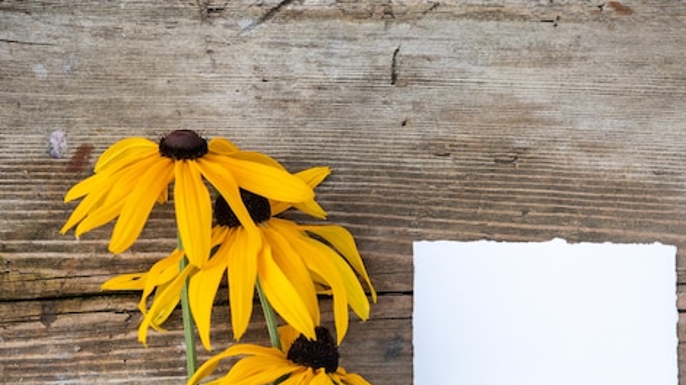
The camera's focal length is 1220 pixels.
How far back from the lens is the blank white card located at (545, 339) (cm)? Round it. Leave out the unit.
52
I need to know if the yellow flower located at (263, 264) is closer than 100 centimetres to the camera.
yes
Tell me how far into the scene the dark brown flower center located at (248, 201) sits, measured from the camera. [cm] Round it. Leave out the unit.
47
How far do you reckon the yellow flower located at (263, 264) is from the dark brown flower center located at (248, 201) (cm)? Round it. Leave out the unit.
3
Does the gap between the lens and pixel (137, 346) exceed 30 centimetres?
yes
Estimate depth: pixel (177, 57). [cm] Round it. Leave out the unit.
52
